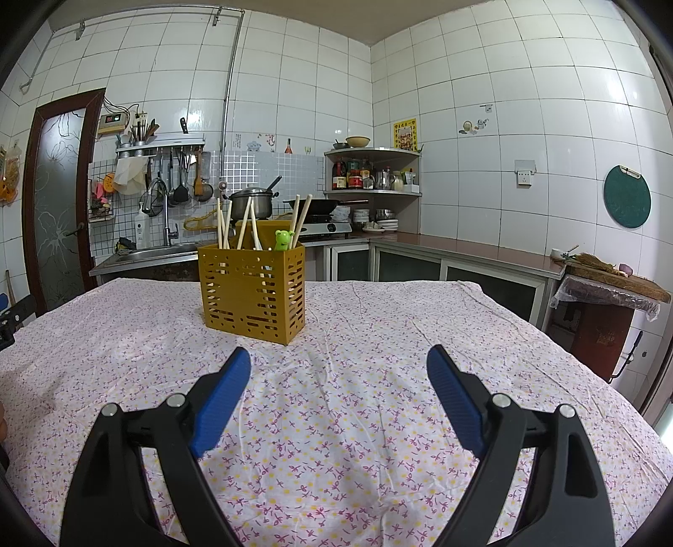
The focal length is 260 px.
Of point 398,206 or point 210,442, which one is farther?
point 398,206

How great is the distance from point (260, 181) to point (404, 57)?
1715mm

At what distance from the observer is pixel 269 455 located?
16.7cm

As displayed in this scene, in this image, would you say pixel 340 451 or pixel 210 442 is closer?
pixel 210 442

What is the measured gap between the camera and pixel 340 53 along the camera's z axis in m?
1.74

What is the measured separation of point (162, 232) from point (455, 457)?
171.1cm

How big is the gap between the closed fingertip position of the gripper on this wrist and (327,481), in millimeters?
113

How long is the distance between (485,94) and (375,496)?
2022mm

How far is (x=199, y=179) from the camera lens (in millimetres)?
1348

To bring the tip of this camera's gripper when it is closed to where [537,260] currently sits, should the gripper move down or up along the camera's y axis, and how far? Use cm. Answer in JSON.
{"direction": "up", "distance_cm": 11.3}

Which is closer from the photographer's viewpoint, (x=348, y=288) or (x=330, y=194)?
(x=348, y=288)

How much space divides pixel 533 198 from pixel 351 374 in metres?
1.57

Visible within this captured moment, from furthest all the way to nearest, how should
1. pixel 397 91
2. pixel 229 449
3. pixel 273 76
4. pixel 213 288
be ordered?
pixel 397 91 → pixel 273 76 → pixel 213 288 → pixel 229 449

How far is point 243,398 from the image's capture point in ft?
0.77

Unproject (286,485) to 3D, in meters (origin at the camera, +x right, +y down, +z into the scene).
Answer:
(-0.037, 0.150, 0.138)

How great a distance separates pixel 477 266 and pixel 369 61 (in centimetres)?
233.9

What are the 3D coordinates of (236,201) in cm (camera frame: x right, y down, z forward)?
(-54.4, -40.5, 128.2)

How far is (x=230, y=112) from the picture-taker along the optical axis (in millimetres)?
1406

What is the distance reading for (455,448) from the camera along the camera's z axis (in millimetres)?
163

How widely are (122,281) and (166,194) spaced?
87.6 cm

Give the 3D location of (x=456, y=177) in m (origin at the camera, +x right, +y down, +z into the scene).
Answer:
(0.836, -0.697, 1.590)

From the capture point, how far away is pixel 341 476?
0.15 meters

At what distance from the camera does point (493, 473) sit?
40mm

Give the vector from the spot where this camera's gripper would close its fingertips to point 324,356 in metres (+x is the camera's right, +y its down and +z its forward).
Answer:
(-0.017, 0.064, 0.188)

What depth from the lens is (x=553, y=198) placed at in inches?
41.56

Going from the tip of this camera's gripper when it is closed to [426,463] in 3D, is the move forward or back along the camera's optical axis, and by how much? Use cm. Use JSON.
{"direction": "forward", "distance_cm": 2.4}

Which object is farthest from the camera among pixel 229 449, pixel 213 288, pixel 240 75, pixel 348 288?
pixel 240 75
